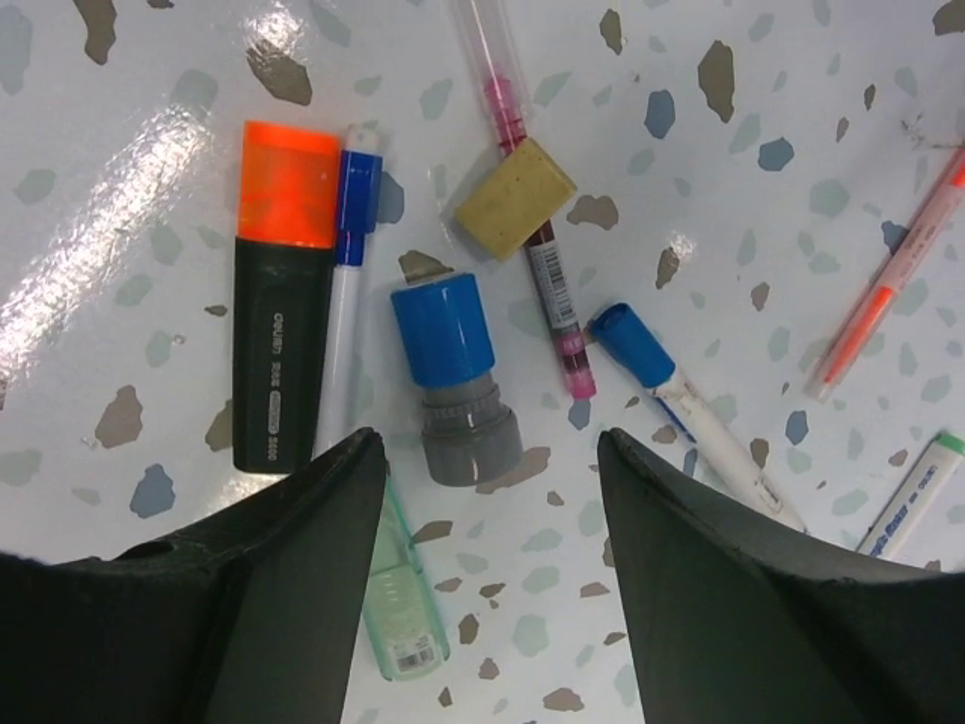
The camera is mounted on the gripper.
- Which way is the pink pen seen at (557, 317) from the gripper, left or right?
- Hmm, right.
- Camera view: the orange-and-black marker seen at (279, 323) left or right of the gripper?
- Confirmed: left.
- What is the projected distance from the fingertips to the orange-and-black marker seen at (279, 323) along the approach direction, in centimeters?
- I'd say 4.1 cm.
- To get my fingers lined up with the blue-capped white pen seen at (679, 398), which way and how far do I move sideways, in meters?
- 0.070 m to the right, more or less.
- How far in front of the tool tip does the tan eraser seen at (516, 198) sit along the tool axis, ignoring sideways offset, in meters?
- Looks like 0.073 m.
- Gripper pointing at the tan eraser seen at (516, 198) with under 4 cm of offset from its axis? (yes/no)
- yes
